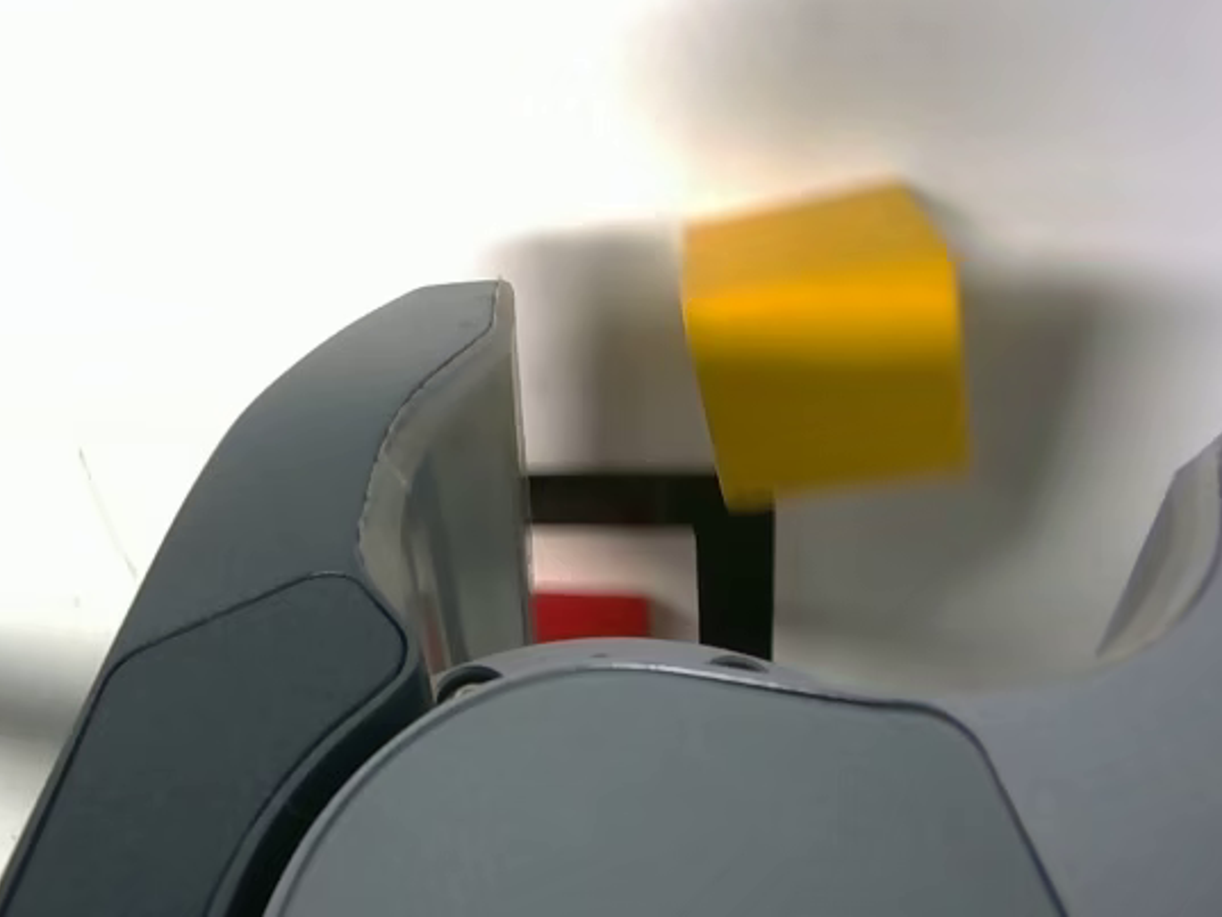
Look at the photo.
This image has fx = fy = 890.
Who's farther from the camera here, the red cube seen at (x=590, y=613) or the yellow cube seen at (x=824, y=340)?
the red cube
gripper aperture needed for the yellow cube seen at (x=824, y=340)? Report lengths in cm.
about 4.0 cm
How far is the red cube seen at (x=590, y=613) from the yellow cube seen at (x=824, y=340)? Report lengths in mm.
about 115 mm
